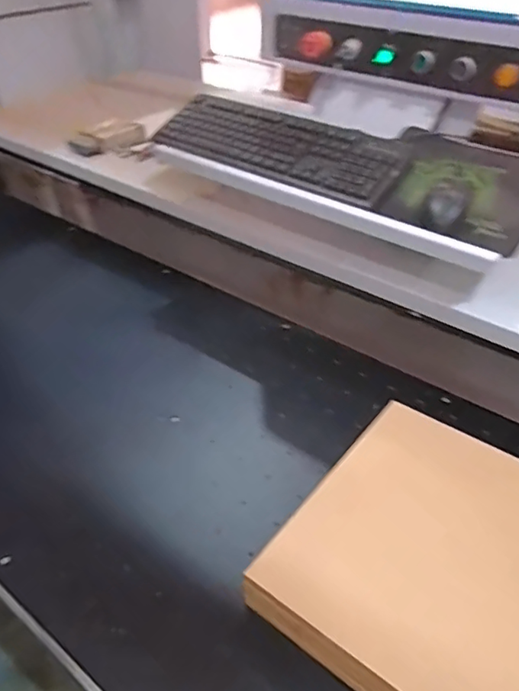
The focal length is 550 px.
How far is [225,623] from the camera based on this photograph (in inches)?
22.91

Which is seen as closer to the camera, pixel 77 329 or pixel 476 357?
pixel 77 329

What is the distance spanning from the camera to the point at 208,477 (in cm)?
72.8

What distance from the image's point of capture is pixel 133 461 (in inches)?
28.89

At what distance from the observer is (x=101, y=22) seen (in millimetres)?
1646

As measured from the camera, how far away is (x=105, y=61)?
5.770 feet

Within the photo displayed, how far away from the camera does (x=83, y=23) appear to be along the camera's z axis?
5.295 feet

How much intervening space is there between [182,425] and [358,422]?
0.251 m

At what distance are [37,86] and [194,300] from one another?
1.097 meters

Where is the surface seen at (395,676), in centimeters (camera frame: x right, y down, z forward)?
(12.8, 31.1, 51.9)

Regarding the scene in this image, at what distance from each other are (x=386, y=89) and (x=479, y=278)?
0.350 meters

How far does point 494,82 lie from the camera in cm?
77.9

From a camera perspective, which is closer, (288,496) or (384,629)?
(384,629)

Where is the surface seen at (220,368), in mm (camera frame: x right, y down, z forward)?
(-64, 38, 895)

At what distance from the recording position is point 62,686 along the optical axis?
1324 millimetres

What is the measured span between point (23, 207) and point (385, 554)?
134.9cm

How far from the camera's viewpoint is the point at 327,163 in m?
0.839

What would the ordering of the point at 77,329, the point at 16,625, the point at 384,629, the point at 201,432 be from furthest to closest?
1. the point at 16,625
2. the point at 77,329
3. the point at 201,432
4. the point at 384,629

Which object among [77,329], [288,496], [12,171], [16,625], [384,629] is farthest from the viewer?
[12,171]

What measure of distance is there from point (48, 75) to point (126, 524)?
152.0 centimetres

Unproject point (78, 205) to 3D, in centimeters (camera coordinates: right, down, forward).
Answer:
(-56.8, -43.9, 173.2)

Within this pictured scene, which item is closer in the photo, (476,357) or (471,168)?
(471,168)

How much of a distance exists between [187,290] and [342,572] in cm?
62.9
